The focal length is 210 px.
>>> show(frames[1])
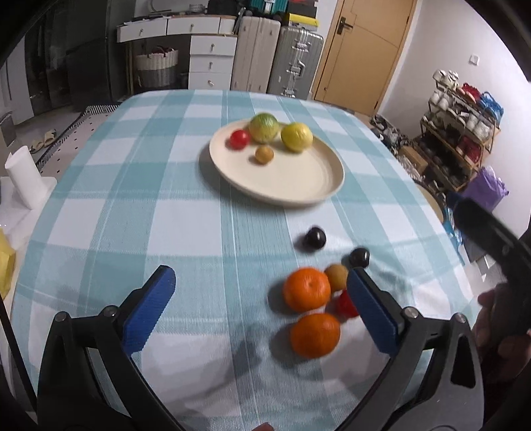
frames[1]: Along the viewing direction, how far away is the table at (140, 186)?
Roughly 22.8 centimetres.
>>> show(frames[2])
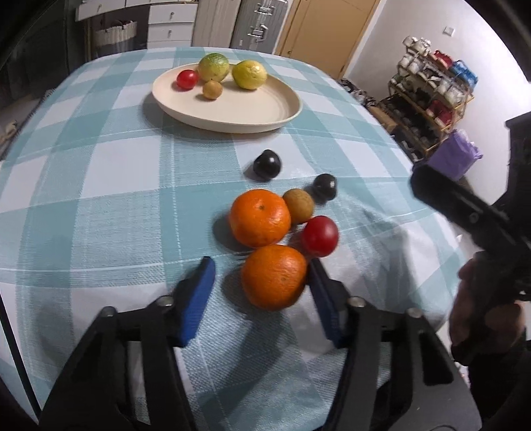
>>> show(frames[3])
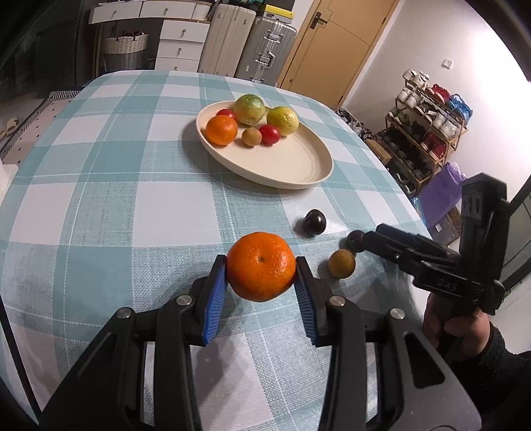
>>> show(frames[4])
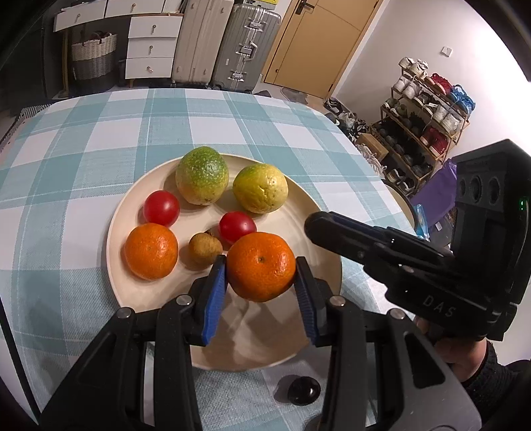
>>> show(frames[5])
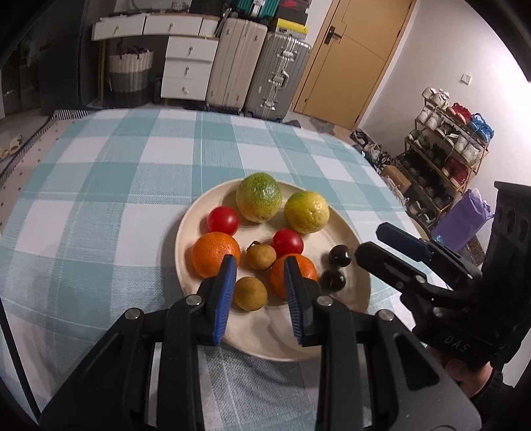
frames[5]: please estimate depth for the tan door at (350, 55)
About 151.8 centimetres from the camera.
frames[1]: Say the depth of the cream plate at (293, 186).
Depth: 27.8 centimetres.
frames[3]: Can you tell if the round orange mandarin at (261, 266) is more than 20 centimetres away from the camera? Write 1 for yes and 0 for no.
0
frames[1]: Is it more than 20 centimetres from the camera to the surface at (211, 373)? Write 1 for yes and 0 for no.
0
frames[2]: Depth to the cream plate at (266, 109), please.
The depth is 25.4 centimetres.
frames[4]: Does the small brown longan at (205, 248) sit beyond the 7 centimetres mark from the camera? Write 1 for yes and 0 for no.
1
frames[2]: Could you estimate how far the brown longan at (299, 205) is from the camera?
Maybe 15.2 centimetres.
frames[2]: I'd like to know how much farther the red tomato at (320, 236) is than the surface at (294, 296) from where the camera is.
That's about 3.2 centimetres.
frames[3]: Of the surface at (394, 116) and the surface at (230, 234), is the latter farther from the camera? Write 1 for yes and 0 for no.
0
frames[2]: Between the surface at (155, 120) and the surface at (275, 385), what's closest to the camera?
Should be the surface at (275, 385).
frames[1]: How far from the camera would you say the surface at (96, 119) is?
108.7 centimetres or so.
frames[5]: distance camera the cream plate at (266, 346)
Looks like 13.8 centimetres.
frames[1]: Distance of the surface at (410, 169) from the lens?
121.2 centimetres.
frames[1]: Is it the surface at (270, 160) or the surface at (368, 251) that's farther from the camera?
That would be the surface at (270, 160).
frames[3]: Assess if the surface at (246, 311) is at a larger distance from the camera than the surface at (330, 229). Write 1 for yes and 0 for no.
0
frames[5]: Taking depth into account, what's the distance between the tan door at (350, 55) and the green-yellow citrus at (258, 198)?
Approximately 228.0 centimetres.
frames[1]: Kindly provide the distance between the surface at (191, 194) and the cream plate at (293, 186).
It comes to 13.4 centimetres.
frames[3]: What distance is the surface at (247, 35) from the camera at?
It's 106.6 centimetres away.
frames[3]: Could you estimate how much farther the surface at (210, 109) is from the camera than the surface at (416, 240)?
8.8 centimetres more distance.
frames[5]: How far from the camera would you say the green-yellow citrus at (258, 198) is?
Roughly 19.6 centimetres from the viewpoint.
